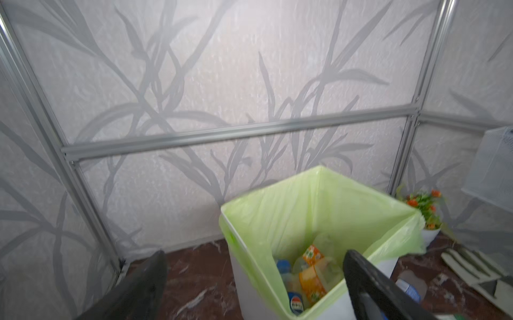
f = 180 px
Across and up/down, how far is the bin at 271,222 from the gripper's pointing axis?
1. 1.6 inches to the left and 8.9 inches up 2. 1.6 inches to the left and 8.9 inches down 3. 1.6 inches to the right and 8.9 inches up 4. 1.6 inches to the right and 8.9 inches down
4
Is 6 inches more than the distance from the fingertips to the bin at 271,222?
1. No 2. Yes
1
